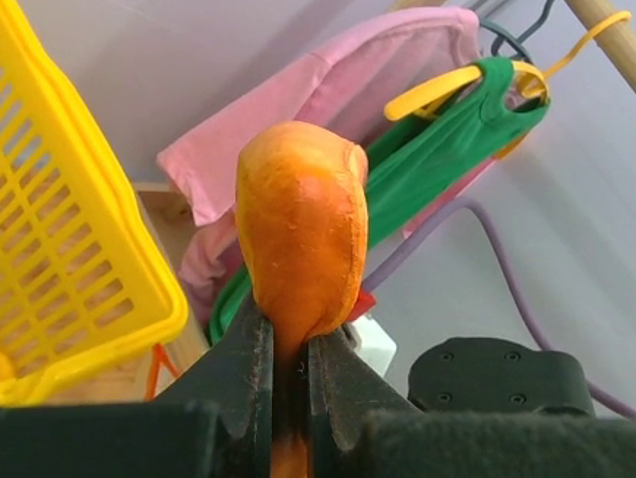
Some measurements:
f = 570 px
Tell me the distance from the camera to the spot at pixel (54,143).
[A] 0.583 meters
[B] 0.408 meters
B
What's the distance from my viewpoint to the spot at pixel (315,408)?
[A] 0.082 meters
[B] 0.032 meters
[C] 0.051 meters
A
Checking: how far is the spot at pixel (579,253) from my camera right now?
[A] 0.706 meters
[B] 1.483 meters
A
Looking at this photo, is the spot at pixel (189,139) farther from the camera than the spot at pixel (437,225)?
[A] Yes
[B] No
B
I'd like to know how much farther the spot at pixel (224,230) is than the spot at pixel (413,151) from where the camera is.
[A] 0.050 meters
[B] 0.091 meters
B
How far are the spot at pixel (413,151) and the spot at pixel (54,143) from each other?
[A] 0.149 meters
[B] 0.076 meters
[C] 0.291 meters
C
